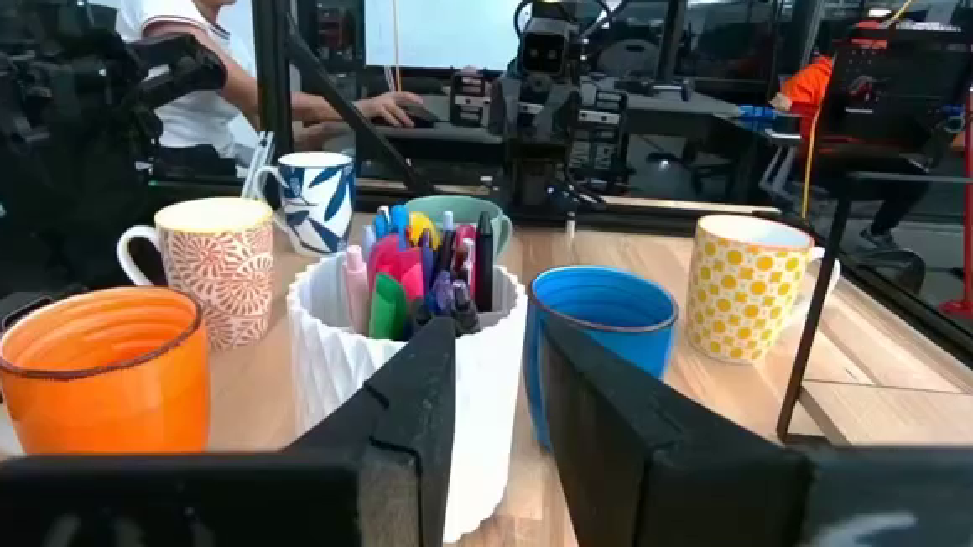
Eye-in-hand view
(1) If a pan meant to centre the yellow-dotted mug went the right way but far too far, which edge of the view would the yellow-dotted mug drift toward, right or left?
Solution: Left.
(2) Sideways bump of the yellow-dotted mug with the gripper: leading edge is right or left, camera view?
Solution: Right.
